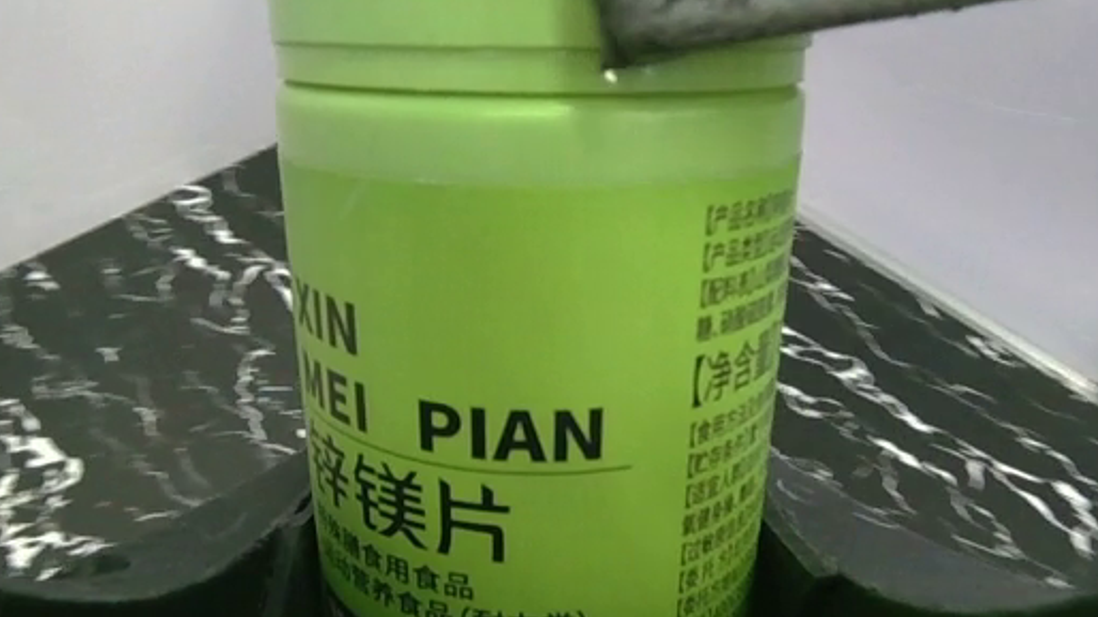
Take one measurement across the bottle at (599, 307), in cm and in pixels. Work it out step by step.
Actual span ≈ 4.8 cm
Edges: (296, 327), (784, 295)
Apparent span = sqrt((784 - 296)^2 + (327 - 295)^2) = 489 px
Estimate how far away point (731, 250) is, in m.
0.07
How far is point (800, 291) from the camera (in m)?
0.68
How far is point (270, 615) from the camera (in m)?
0.08
